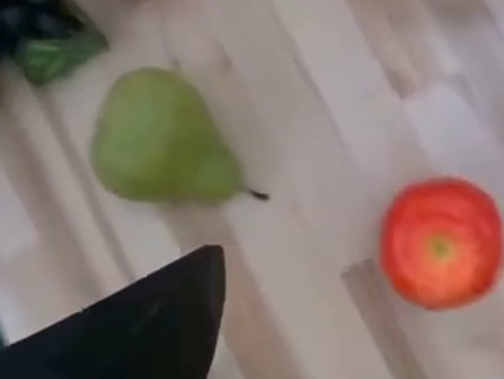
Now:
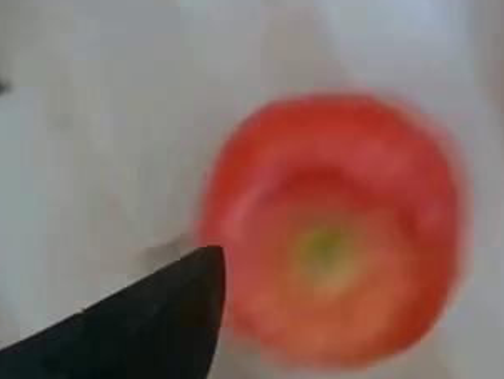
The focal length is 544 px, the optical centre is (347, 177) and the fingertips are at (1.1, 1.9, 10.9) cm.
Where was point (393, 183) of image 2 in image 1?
[466, 214]
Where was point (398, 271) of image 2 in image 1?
[474, 253]
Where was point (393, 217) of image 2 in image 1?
[467, 228]
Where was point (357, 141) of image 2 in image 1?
[452, 198]
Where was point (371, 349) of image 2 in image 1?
[464, 293]
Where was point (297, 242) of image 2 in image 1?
[428, 244]
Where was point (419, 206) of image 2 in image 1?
[483, 224]
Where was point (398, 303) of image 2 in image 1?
[475, 267]
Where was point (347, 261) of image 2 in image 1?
[451, 251]
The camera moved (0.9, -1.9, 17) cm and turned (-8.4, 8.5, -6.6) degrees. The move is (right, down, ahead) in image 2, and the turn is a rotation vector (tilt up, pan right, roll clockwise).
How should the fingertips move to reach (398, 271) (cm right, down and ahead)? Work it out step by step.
Same point in image 1: (474, 253)
Lens distortion: small
Without the rotation = (474, 253) rotated by (8.4, -8.5, 6.6) degrees = (386, 181)
Disparity in y = 181 - 271 = -90 px
Pixels from centre = 181 - 177 = 4 px
Depth = (focal length · move down - pixels from centre · move ahead) / disparity = (544 · (-1.9) - 4 · 17) / (-90) = (-1033.6 - 68) / (-90) = -1101.6 / (-90) = 12.2 cm
Right of the camera = (x - centre x) · depth / focal length = (398 - 347) · 12.2 / 544 = 1.1 cm
Down from the camera = (y - centre y) · depth / focal length = (271 - 177) · 12.2 / 544 = 2.1 cm
From the fingertips = (right, down, depth) - fingertips = (1.1, 2.1, 12.2) - (1.1, 1.9, 10.9) = (0.0, 0.2, 1.3) cm
Between the fingers? maybe
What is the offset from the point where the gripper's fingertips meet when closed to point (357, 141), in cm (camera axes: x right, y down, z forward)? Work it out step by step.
Same point in image 1: (452, 198)
Lens distortion: small, but the point shifts too little to triangulate reliably
Depth by eye ≈ 12.5 cm
Right of the camera = (x - centre x) · depth / focal length = (357 - 347) · 12.5 / 544 = 0.2 cm
Down from the camera = (y - centre y) · depth / focal length = (141 - 177) · 12.5 / 544 = -0.8 cm
From the fingertips = (right, down, depth) - fingertips = (0.2, -0.8, 12.5) - (1.1, 1.9, 10.9) = (-0.9, -2.7, 1.6) cm
Between the fingers? no
